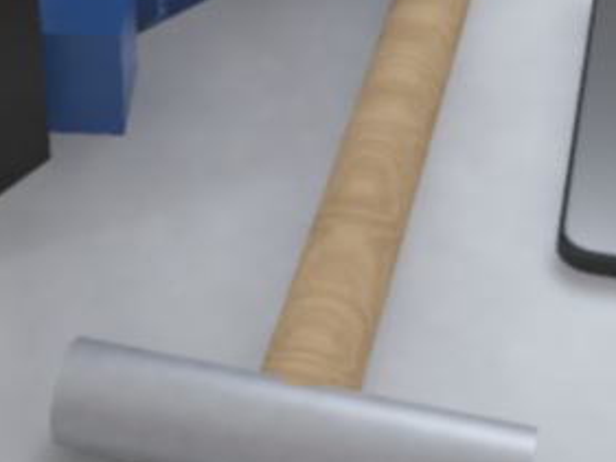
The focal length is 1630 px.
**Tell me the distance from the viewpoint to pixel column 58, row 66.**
0.475 m

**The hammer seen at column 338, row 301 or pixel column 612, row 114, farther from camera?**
Pixel column 612, row 114

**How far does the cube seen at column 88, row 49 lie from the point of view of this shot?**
0.471 m

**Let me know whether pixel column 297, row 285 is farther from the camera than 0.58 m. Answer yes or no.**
No

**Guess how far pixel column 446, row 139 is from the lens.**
0.496 m

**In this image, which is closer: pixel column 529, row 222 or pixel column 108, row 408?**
Pixel column 108, row 408

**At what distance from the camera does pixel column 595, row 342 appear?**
0.431 m

